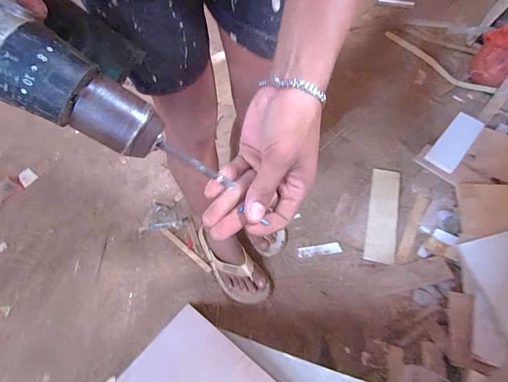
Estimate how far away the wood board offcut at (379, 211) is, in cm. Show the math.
Edges: (388, 170), (378, 262)
True size ≈ 27.8 cm
Size in the image = √((388 − 378)² + (262 − 170)²) = 93 px
Focal length ≈ 330 px
Depth = focal length × true size ÷ size in the image = 330 × 27.8 ÷ 93 = 98.6 cm
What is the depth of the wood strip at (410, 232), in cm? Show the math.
Edges: (423, 193), (401, 262)
True size ≈ 20.6 cm
Size in the image = √((423 − 401)² + (262 − 193)²) = 72 px
Depth = focal length × true size ÷ size in the image = 330 × 20.6 ÷ 72 = 94.4 cm
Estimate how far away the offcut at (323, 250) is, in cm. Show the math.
Edges: (297, 254), (341, 247)
True size ≈ 13.2 cm
Size in the image = √((341 − 297)² + (254 − 247)²) = 45 px
Depth = focal length × true size ÷ size in the image = 330 × 13.2 ÷ 45 = 96.8 cm
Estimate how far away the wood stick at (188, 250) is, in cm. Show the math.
Edges: (162, 228), (210, 271)
True size ≈ 18.9 cm
Size in the image = √((210 − 162)² + (271 − 228)²) = 64 px
Depth = focal length × true size ÷ size in the image = 330 × 18.9 ÷ 64 = 97.5 cm
